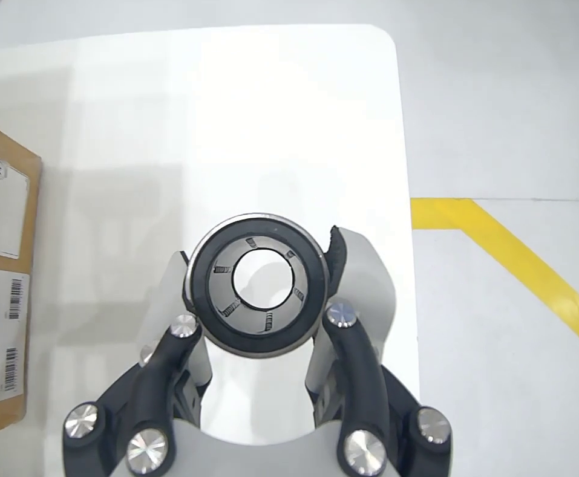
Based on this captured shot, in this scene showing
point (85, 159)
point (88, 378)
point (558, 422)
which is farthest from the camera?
point (558, 422)

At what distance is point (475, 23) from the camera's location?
1.07 metres

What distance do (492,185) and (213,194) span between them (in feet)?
3.11

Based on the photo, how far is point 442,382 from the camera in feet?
2.47

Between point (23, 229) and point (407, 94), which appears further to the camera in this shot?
point (407, 94)

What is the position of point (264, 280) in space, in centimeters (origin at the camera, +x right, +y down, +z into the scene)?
(-2.3, 3.5, 23.5)

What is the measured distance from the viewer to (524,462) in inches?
27.56

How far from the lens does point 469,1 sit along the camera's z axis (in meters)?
1.10

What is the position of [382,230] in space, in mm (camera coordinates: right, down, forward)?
(75, -6, 244)

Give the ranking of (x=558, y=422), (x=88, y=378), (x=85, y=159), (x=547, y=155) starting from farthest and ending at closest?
(x=547, y=155) > (x=558, y=422) > (x=85, y=159) > (x=88, y=378)

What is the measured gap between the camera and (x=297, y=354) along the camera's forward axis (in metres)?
0.22

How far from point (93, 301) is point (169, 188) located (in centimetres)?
11.7

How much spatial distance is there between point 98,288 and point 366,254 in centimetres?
23.5

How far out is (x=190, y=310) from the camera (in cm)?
9.5

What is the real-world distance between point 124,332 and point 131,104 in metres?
0.21

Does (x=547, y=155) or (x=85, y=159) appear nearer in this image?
(x=85, y=159)

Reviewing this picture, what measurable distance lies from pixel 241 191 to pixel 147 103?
0.13 metres

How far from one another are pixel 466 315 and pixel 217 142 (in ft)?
2.71

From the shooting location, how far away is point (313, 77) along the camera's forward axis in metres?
0.28

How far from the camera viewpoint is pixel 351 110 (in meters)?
0.27

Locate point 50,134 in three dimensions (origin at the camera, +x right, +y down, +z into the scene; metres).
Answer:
(-0.233, -0.102, 0.260)

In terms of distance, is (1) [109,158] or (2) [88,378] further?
(1) [109,158]

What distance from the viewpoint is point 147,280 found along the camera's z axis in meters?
0.23
